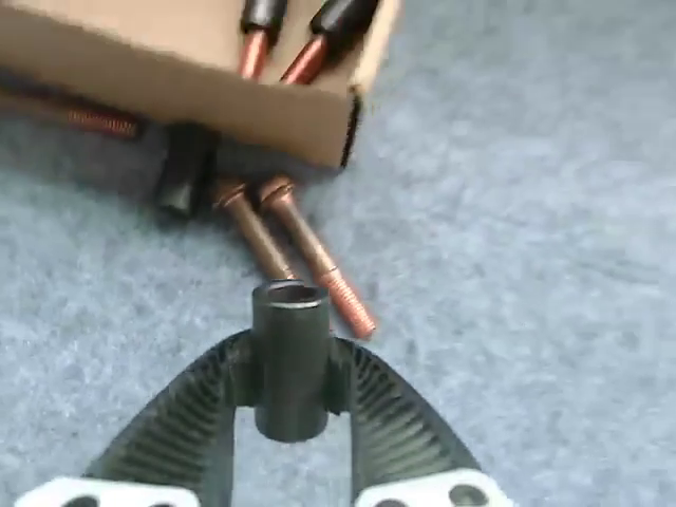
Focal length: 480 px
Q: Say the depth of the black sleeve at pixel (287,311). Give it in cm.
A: About 11 centimeters
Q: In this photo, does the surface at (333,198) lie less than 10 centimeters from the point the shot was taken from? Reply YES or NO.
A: NO
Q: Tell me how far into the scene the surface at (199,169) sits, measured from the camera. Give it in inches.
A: About 8 inches
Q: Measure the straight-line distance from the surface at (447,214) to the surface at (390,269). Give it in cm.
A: About 3 centimeters
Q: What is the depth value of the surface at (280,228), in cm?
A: About 20 centimeters
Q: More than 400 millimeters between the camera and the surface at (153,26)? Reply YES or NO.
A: NO
